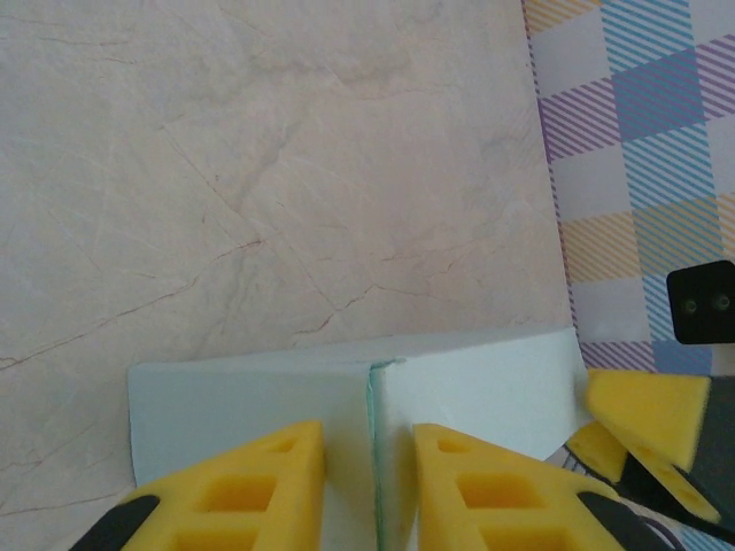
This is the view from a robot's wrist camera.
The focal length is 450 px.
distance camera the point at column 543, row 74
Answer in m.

It's 0.622 meters away.

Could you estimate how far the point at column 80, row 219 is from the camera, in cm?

14.2 centimeters.

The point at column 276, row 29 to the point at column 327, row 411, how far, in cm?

Estimated: 19.8 centimeters.

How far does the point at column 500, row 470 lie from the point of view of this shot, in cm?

That's 7.0 centimeters.

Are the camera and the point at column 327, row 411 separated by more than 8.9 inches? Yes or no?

no

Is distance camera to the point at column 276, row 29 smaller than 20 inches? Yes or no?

yes

